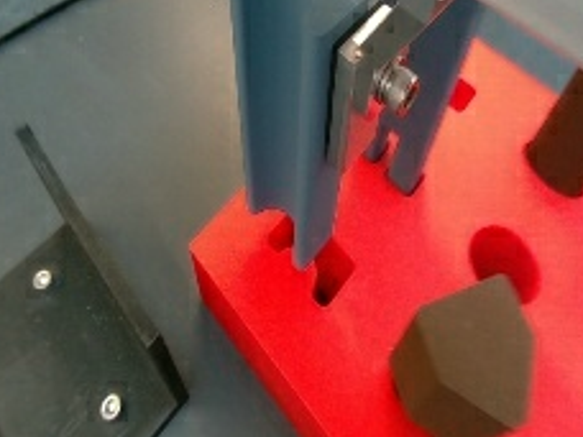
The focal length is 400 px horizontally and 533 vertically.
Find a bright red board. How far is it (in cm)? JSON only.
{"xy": [326, 369], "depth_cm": 18.1}
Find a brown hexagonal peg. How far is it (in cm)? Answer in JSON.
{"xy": [464, 366], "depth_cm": 13.4}
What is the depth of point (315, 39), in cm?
11.0
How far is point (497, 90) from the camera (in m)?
0.27
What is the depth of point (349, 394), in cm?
17.6
